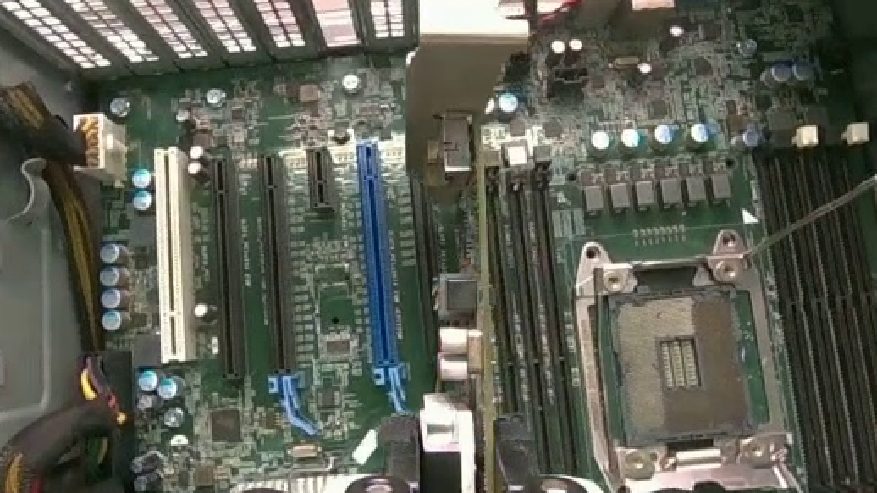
[request] Suppose two grippers wait at opposite side edges of the image. Which one, right or left, has the longer reach to the empty processor socket?
[reply] left
[request] Which way, right or left, should the robot turn its wrist to bring the empty processor socket to the middle of the picture?
[reply] right
